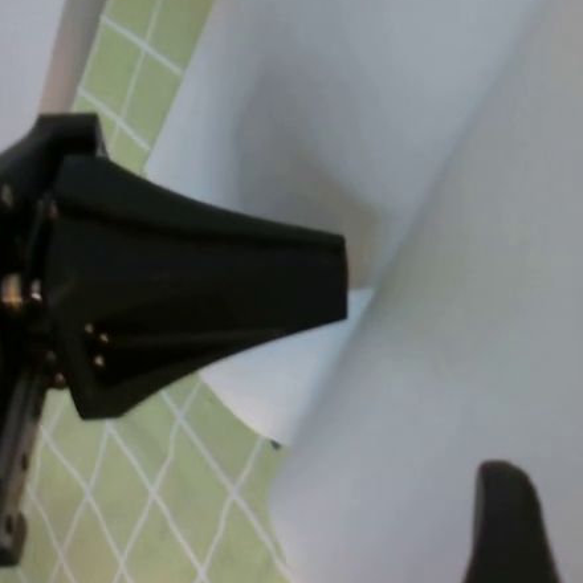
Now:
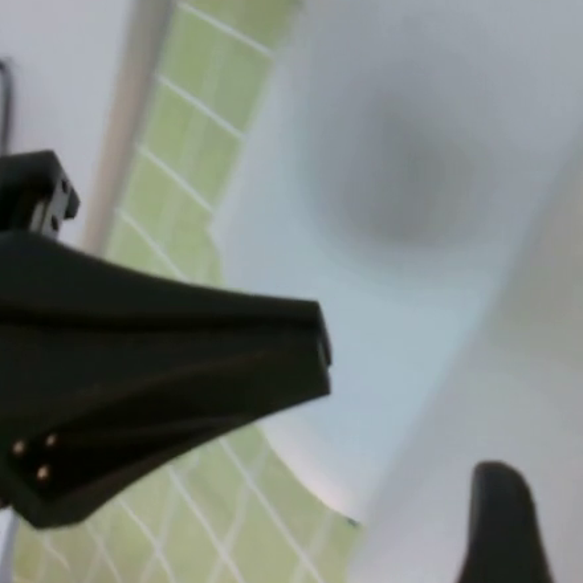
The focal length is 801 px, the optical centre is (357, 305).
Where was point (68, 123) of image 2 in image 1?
[9, 71]
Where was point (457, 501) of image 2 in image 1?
[380, 417]
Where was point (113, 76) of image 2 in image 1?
[56, 21]
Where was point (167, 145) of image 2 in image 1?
[107, 86]
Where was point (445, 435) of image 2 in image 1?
[370, 353]
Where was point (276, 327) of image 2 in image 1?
moved
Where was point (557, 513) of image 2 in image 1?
[472, 419]
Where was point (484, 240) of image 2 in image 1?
[412, 157]
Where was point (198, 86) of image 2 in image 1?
[139, 25]
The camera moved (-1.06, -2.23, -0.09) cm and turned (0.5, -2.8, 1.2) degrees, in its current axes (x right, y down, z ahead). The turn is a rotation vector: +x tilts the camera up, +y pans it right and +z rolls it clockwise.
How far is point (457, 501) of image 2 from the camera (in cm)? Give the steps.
In image 1: (380, 417)
Lens distortion: small
With the camera's turn undone = (380, 417) rotated by (-0.5, 2.8, -1.2) degrees = (422, 424)
Shift in y = 424 - 501 = -77 px
Pixels from centre = 424 - 305 = 119 px
Depth = (focal length * move down - pixels from centre * move ahead) / shift = (801 * (-2.23) - 119 * (-0.09)) / (-77) = (-1786.23 - (-10.71)) / (-77) = -1775.52 / (-77) = 23.1 cm
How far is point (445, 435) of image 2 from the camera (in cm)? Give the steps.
In image 1: (370, 353)
Lens distortion: small
With the camera's turn undone = (370, 353) rotated by (-0.5, 2.8, -1.2) degrees = (410, 359)
Shift in y = 359 - 435 = -76 px
Pixels from centre = 359 - 305 = 54 px
Depth = (focal length * move down - pixels from centre * move ahead) / shift = (801 * (-2.23) - 54 * (-0.09)) / (-76) = (-1786.23 - (-4.86)) / (-76) = -1781.37 / (-76) = 23.4 cm
